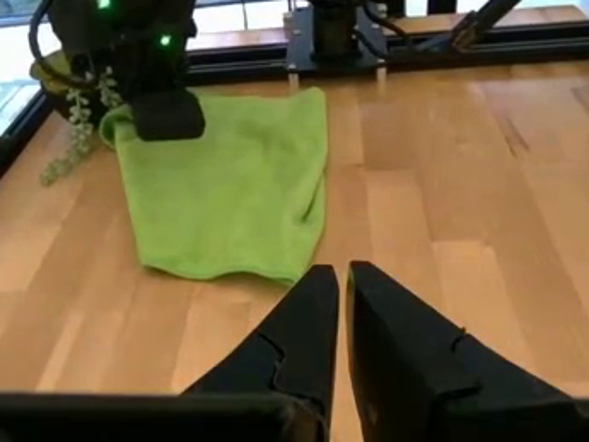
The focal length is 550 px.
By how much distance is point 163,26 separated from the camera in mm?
481

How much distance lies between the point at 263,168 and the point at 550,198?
0.25m

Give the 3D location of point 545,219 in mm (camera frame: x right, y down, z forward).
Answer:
(201, -2, 442)

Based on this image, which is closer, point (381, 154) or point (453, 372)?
point (453, 372)

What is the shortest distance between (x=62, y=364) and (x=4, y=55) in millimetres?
3322

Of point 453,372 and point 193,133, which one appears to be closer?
point 453,372

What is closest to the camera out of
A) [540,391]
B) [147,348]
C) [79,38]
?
[540,391]

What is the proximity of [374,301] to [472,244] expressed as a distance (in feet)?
1.19

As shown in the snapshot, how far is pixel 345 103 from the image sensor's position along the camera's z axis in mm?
610

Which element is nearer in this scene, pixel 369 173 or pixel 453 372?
pixel 453 372

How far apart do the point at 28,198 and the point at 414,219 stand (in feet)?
1.20

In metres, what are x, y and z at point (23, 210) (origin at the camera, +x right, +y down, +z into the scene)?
(-0.257, -0.010, 0.519)

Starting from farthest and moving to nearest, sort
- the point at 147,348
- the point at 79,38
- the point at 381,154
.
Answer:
the point at 381,154
the point at 79,38
the point at 147,348

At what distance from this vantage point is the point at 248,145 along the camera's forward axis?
54.8 cm

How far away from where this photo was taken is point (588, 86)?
590 millimetres

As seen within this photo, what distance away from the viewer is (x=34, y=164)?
580 millimetres

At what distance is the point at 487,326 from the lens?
0.37 metres

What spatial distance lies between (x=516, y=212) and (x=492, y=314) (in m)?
0.11

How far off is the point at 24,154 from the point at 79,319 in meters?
0.27

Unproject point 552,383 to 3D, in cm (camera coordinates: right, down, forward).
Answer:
(15.5, 9.7, 33.7)

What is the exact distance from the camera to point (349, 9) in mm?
641

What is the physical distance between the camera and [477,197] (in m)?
0.47

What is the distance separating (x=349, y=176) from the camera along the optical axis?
509 mm
